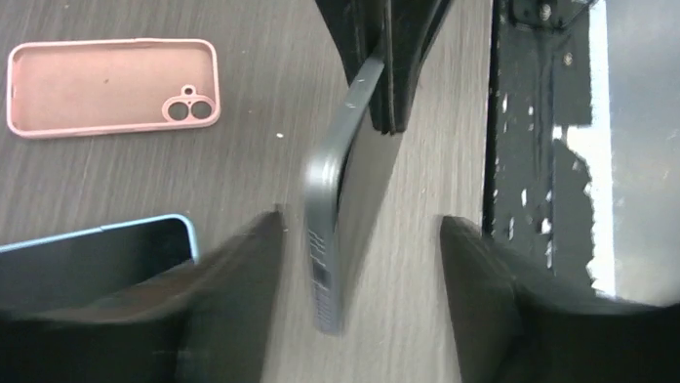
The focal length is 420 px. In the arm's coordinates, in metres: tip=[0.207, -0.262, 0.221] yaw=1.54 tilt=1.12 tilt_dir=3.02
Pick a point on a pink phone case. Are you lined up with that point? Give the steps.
Pink phone case: pixel (106, 86)
Where the gripper would land if it went straight down: (321, 251)
Gap right in the image ≈ -0.177 m
Gap up in the image ≈ 0.130 m
Image right, in the arm's axes = (cos(yaw), sin(yaw)) = (cos(1.54), sin(1.54)) = (0.031, 1.000)
Image up, in the arm's axes = (-sin(yaw), cos(yaw)) = (-1.000, 0.031)
Move = gap right * image right + gap up * image up = -0.177 * (0.031, 1.000) + 0.130 * (-1.000, 0.031) = (-0.135, -0.173) m
New position = tip + move = (0.207, -0.262) + (-0.135, -0.173) = (0.072, -0.435) m
Distance to move = sqrt((-0.135)^2 + (-0.173)^2) = 0.219 m
Lined up (within 0.02 m)? 0.219 >= 0.02, so no
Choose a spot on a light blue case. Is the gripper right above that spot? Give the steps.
Light blue case: pixel (9, 247)
Where the gripper would land if it went straight down: (321, 251)
Gap right in the image ≈ -0.222 m
Gap up in the image ≈ 0.000 m
Image right, in the arm's axes = (cos(yaw), sin(yaw)) = (cos(1.54), sin(1.54)) = (0.031, 1.000)
Image up, in the arm's axes = (-sin(yaw), cos(yaw)) = (-1.000, 0.031)
Move = gap right * image right + gap up * image up = -0.222 * (0.031, 1.000) + 0.000 * (-1.000, 0.031) = (-0.007, -0.222) m
New position = tip + move = (0.207, -0.262) + (-0.007, -0.222) = (0.200, -0.484) m
Distance to move = sqrt((-0.007)^2 + (-0.222)^2) = 0.222 m
Lined up (within 0.02 m)? 0.222 >= 0.02, so no
